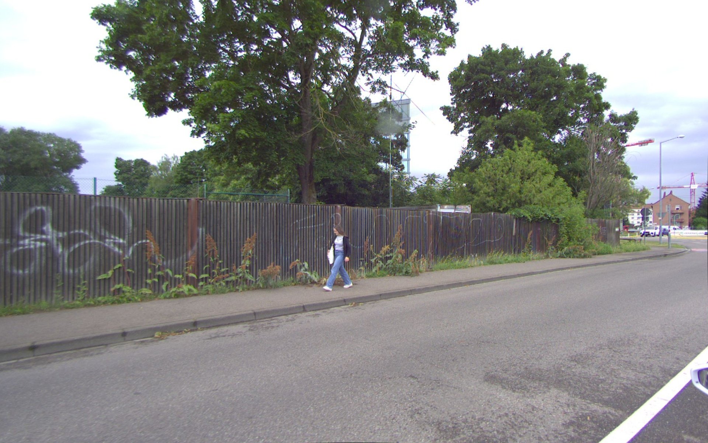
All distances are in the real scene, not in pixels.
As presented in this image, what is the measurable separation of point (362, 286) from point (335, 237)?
52.0 inches

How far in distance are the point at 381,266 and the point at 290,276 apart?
317 centimetres

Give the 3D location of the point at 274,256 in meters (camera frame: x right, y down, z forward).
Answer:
(-2.15, 0.82, 9.48)

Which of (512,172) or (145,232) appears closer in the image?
(145,232)

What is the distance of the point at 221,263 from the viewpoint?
8614 mm

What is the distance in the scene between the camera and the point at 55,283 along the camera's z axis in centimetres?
682

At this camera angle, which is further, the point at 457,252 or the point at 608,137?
the point at 608,137

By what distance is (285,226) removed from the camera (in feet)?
31.7

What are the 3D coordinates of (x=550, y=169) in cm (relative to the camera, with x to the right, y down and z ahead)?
(1175, -320, 2203)

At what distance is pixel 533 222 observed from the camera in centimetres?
1792

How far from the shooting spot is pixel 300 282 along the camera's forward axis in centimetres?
919

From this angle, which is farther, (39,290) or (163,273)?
(163,273)

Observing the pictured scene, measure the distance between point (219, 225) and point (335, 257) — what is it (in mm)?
2836

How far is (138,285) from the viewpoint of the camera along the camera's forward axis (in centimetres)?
748

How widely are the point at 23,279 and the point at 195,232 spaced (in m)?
3.00

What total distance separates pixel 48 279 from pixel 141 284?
1520 mm

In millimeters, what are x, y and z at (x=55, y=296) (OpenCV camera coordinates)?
(-5570, 1290, 6710)

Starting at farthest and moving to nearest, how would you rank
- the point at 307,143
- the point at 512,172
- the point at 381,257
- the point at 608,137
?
the point at 608,137 → the point at 512,172 → the point at 307,143 → the point at 381,257

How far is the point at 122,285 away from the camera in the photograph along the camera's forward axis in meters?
7.31

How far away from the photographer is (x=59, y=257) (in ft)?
22.6

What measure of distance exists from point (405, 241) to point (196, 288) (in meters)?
6.81

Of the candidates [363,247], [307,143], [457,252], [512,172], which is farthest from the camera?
[512,172]

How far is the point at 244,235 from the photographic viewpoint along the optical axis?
805cm
